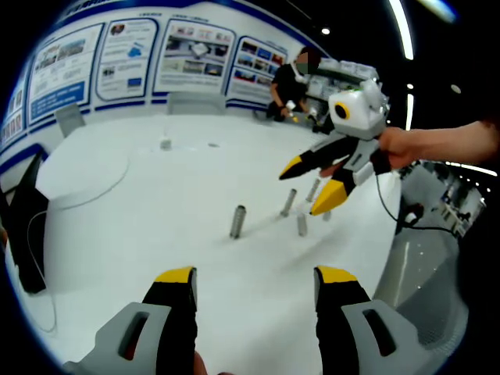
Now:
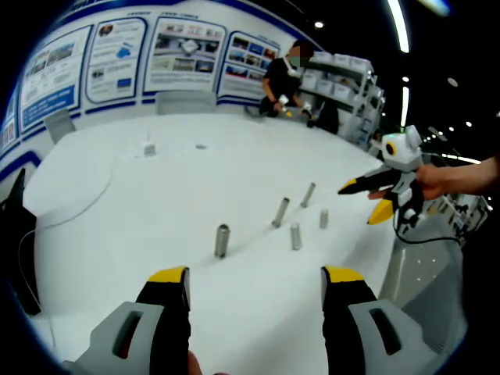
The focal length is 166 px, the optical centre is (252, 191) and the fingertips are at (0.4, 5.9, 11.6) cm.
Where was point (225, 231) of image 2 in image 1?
[241, 211]
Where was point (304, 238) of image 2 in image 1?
[309, 227]
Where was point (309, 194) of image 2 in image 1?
[314, 189]
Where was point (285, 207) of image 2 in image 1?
[293, 198]
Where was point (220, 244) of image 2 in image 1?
[236, 225]
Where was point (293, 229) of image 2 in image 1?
[299, 218]
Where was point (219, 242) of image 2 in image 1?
[235, 223]
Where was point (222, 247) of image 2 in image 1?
[237, 228]
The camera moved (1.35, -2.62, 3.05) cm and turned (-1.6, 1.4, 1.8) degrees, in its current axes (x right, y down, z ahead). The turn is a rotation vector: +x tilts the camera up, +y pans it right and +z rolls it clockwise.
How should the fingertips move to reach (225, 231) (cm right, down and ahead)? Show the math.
Match in image 1: (241, 211)
Lens distortion: too large to triangulate
Estimated depth ≈ 18.6 cm
Right of the camera ≈ -3.2 cm
Down from the camera ≈ 4.6 cm
Offset = (right, down, depth) - fingertips = (-3.2, 4.6, 18.6) - (0.4, 5.9, 11.6) = (-3.6, -1.3, 7.0) cm
Would closing now pinch that exact spot? no
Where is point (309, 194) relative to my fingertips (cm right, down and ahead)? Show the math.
Match in image 1: (314, 189)
Lens distortion: too large to triangulate
Estimated depth ≈ 34.0 cm
Right of the camera ≈ 12.1 cm
Down from the camera ≈ 0.8 cm
Offset = (right, down, depth) - fingertips = (12.1, 0.8, 34.0) - (0.4, 5.9, 11.6) = (11.7, -5.1, 22.4) cm
Would closing now pinch that exact spot? no
